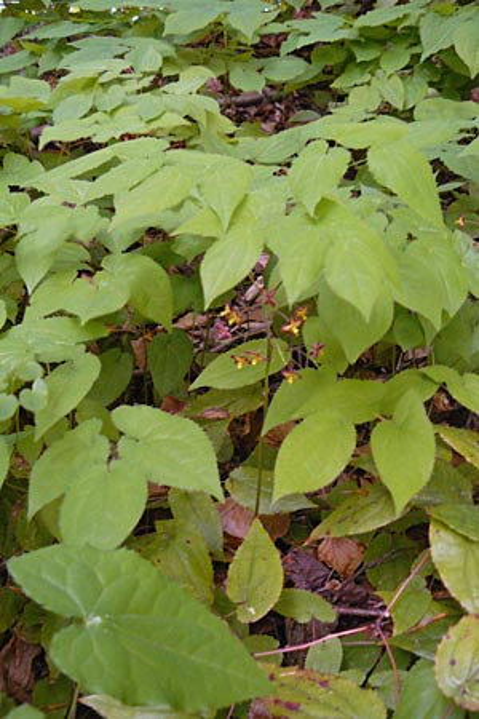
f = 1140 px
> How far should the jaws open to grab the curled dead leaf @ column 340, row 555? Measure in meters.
Roughly 0.028 m.
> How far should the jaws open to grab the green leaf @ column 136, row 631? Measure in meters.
Roughly 0.062 m.
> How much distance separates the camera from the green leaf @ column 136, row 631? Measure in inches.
Roughly 20.9 in.
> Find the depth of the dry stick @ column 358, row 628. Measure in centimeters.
Roughly 65.4 cm.
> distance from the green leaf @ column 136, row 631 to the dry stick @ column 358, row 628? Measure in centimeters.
Roughly 17.2 cm.
